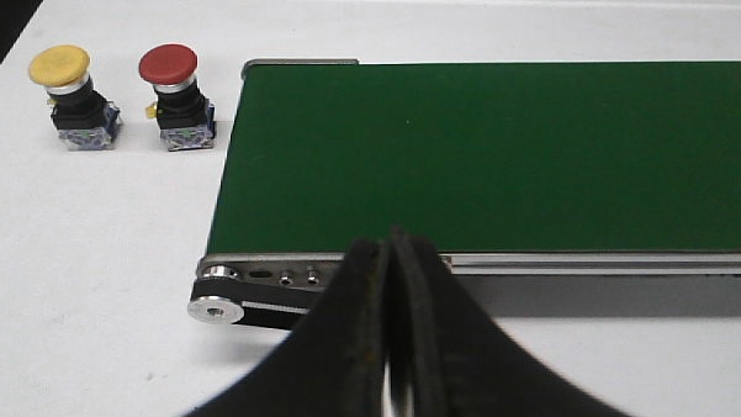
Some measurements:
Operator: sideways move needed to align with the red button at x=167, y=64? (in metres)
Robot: left by 0.141m
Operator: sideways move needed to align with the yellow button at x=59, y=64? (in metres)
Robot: left by 0.211m
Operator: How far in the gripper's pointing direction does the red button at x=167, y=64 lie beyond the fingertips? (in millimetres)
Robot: 303mm
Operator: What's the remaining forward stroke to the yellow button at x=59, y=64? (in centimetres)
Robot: 30.3cm
